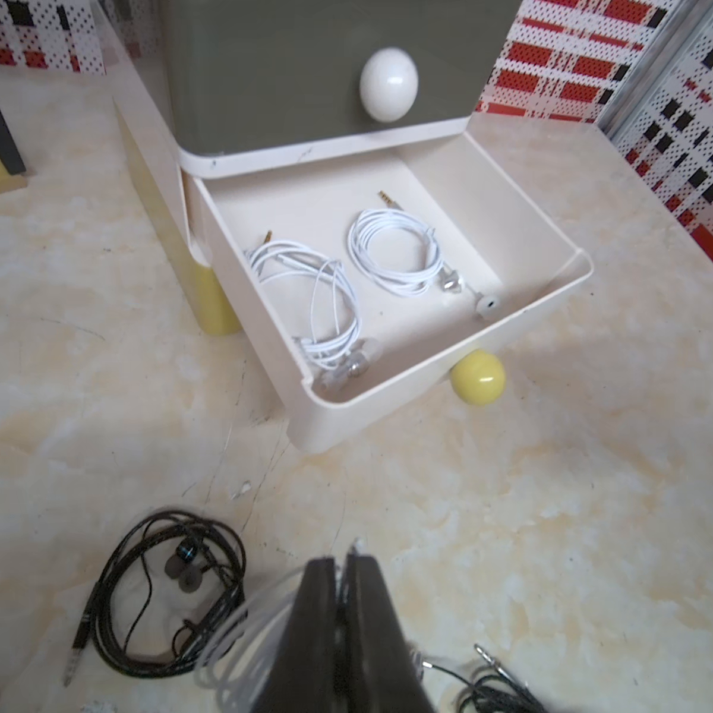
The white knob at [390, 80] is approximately 2.8 cm in width.
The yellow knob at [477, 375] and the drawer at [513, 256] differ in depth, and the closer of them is the yellow knob.
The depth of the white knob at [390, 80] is 19.0 cm.
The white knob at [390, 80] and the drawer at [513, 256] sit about 14.9 cm from each other.
